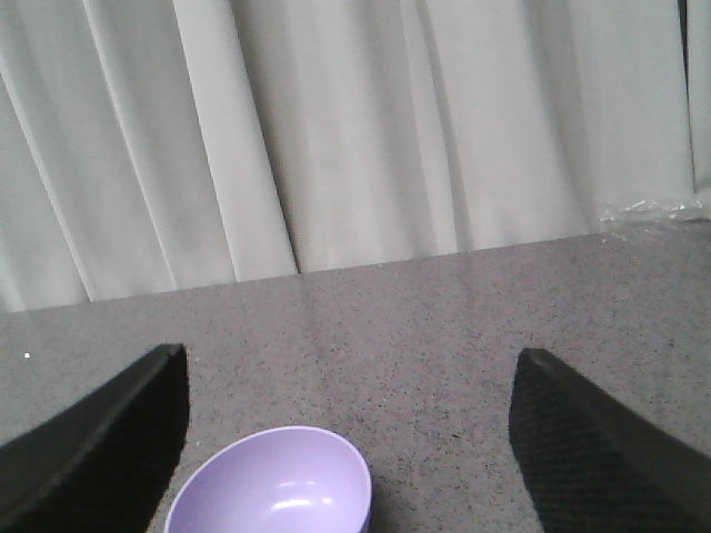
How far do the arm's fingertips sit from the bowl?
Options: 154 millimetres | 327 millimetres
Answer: 327 millimetres
